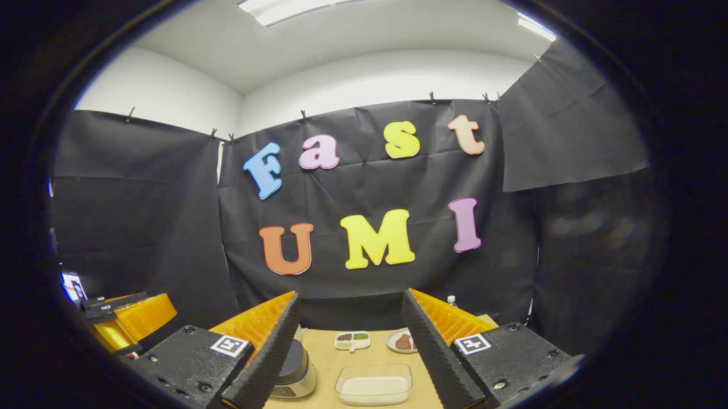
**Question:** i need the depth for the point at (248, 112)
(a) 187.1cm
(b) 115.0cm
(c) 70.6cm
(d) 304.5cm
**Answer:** (a)

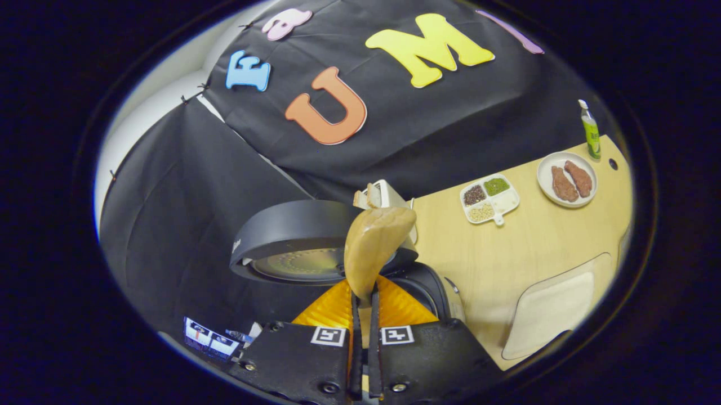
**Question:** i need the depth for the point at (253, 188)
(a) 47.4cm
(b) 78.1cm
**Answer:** (b)

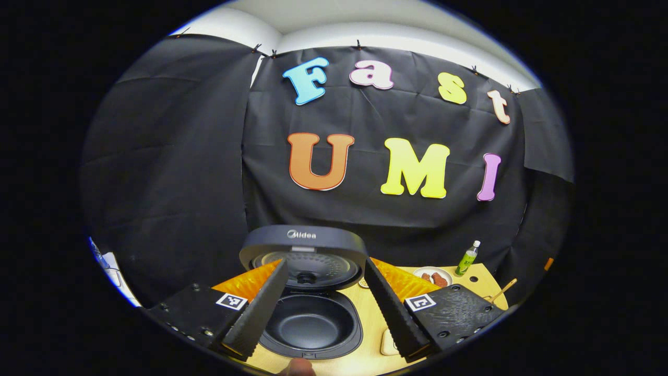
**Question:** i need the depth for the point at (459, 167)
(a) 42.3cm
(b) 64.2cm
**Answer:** (b)

